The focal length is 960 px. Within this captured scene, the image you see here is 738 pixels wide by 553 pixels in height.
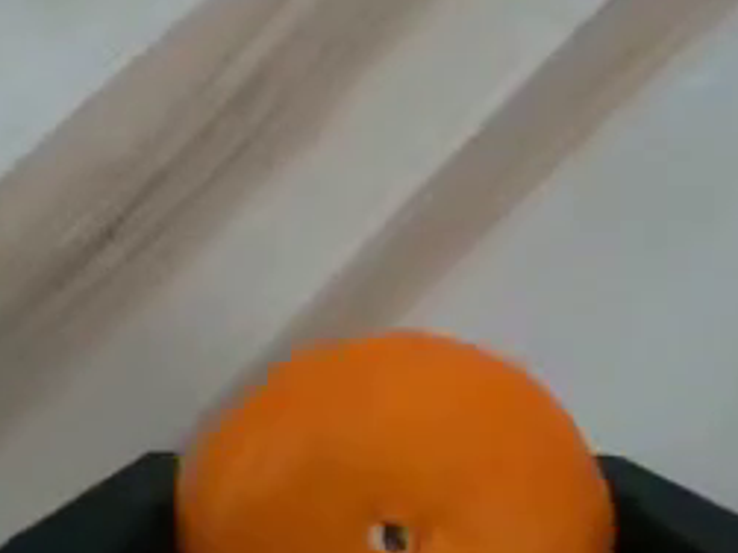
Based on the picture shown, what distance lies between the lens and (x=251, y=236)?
12.1 centimetres

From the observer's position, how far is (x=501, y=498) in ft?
0.262

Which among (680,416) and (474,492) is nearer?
(474,492)

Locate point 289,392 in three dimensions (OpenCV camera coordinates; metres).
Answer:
(-0.007, 0.010, 0.085)

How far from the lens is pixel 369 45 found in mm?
132

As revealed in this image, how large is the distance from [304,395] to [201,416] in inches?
1.25

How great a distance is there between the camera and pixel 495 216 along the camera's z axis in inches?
4.84

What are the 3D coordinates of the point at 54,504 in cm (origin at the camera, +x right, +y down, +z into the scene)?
(-3.6, 2.6, 10.7)

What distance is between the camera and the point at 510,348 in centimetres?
11.6

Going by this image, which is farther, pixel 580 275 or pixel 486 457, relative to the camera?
pixel 580 275

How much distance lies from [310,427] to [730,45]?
8.6 centimetres

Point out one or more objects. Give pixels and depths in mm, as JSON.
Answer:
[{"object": "round orange fruit", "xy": [395, 542], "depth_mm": 78}]

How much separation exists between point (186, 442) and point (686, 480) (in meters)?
0.058

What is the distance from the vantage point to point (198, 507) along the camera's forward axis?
8.3cm

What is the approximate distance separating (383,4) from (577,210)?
3.9cm

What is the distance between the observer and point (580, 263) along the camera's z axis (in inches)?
4.76

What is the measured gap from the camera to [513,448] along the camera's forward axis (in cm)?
8.2
